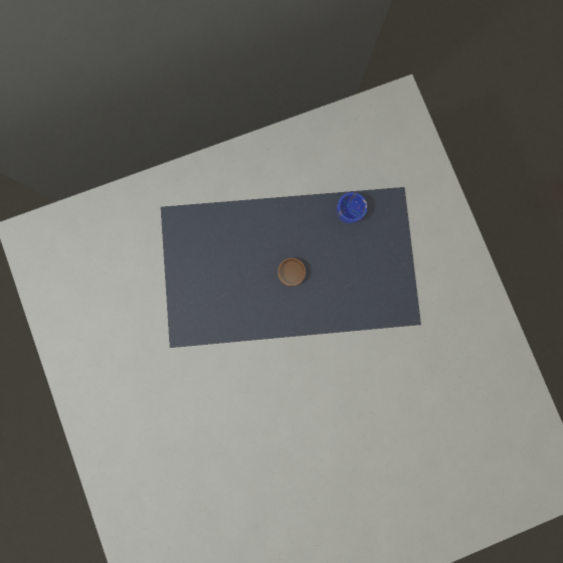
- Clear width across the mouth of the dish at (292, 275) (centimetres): 5.5
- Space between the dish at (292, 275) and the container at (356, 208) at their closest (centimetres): 13.2
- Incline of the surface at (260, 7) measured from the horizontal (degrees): 90
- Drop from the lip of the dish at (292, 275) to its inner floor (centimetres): 1.8
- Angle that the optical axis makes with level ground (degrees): 85
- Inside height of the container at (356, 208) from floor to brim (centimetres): 3.0
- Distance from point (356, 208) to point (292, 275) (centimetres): 21.1
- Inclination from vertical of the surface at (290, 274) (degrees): 90
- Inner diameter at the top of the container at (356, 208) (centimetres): 5.5
